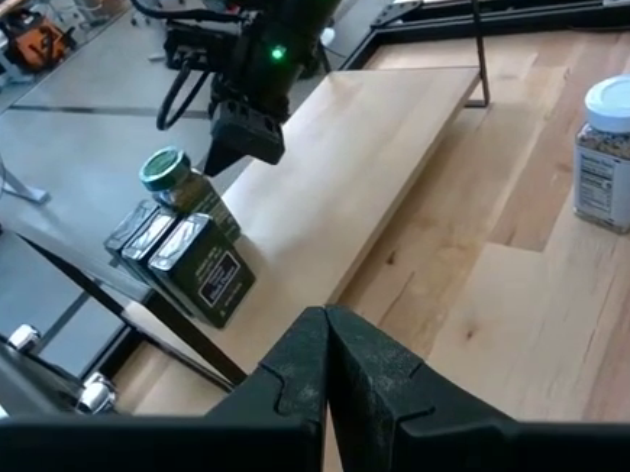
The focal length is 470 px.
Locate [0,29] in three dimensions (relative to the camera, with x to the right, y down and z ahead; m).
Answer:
(-2.988, -1.967, 4.223)

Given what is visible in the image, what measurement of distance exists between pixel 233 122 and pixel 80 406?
21.1 centimetres

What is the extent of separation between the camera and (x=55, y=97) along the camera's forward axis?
162.39 inches

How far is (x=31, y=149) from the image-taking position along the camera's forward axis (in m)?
3.486

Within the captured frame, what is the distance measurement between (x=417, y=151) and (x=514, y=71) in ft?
0.654

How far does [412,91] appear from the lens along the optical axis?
523mm

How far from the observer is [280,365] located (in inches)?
2.87

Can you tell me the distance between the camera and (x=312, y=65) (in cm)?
38.2

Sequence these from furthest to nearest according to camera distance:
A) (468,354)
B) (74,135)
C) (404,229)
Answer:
(74,135), (404,229), (468,354)

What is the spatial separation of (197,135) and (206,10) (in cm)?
231.3

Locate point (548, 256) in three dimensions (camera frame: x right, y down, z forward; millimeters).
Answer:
(183, 17, 384)

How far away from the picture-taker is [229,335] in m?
0.382

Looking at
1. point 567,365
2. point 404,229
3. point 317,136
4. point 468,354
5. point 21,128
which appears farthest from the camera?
point 21,128

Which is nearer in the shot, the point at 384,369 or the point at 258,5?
the point at 384,369

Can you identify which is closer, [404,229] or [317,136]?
[404,229]

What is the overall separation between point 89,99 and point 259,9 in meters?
3.987

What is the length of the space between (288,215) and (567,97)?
1.009 feet

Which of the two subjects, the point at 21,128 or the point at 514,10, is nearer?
the point at 514,10

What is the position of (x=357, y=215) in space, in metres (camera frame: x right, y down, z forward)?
(0.037, -0.019, 0.426)

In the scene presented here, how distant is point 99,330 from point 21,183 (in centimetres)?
302.3

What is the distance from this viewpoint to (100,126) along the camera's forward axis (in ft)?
10.686

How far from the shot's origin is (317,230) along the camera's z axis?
43.0 centimetres

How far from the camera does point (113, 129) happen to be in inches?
123.78
